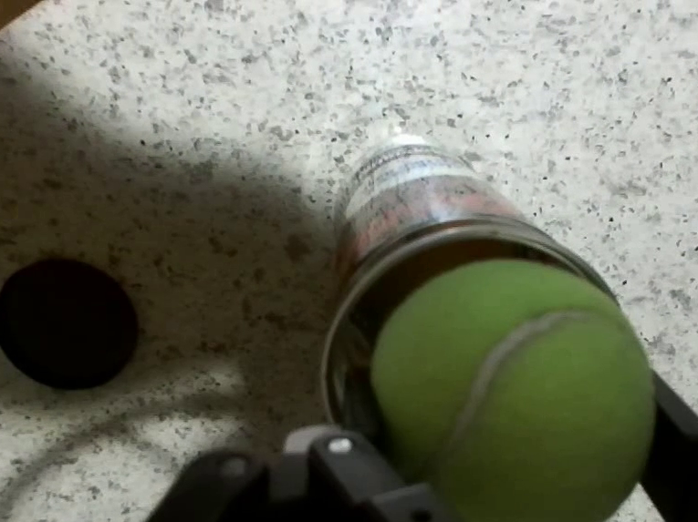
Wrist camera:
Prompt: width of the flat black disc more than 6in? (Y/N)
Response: N

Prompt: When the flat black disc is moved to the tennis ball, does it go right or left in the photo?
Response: right

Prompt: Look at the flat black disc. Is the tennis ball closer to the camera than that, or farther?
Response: closer

